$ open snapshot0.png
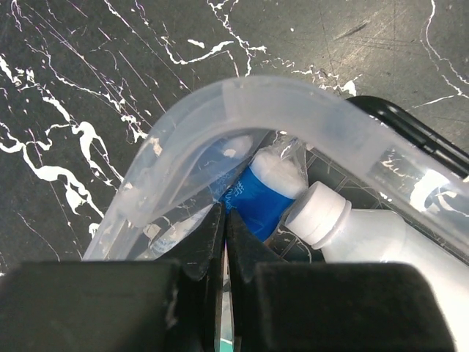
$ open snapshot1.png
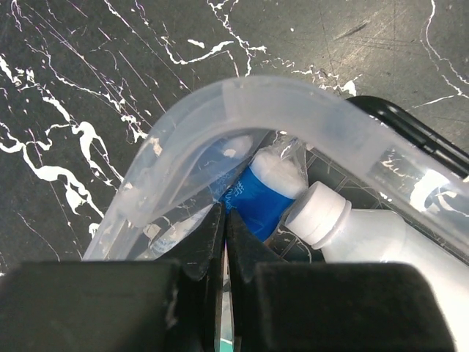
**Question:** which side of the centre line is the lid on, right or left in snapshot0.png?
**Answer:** right

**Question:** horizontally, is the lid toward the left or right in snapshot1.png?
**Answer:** right

